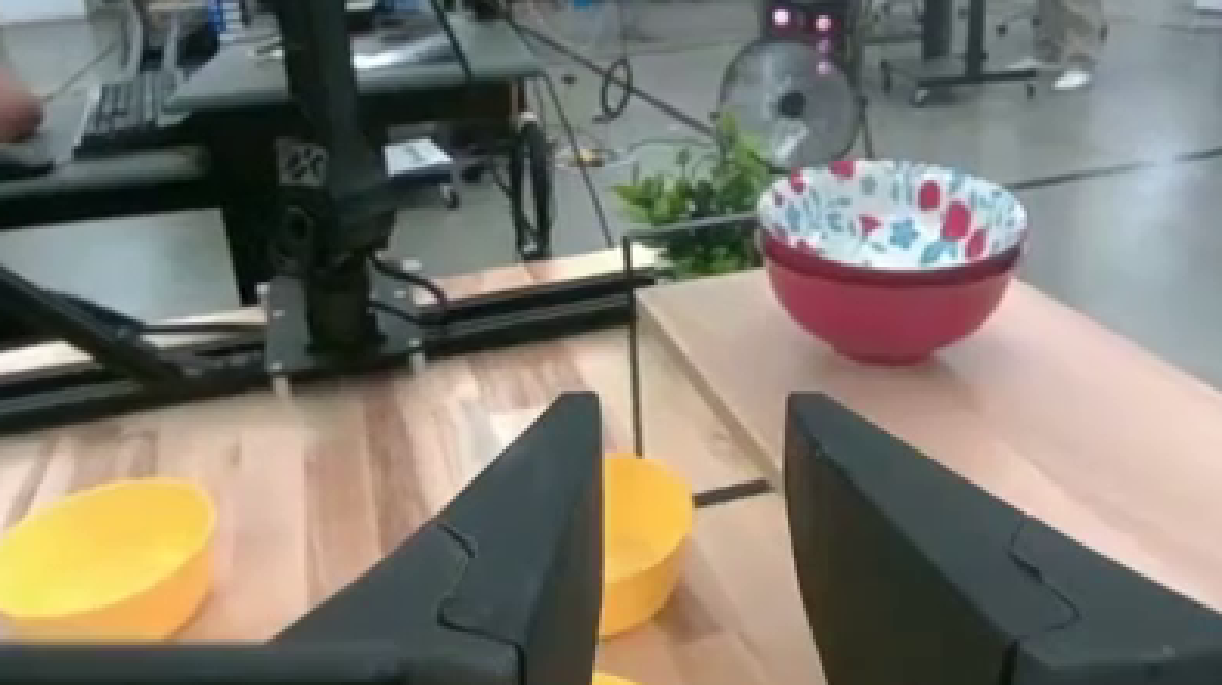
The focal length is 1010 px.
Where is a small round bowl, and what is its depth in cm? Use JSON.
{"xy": [885, 323], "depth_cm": 42.6}
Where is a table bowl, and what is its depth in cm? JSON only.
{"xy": [879, 215], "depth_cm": 51.1}
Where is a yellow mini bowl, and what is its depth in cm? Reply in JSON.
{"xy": [100, 568], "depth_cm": 56.2}
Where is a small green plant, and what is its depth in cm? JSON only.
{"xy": [711, 187], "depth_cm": 80.6}
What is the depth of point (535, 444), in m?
0.092
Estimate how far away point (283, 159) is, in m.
0.748
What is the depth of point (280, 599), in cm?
55.7
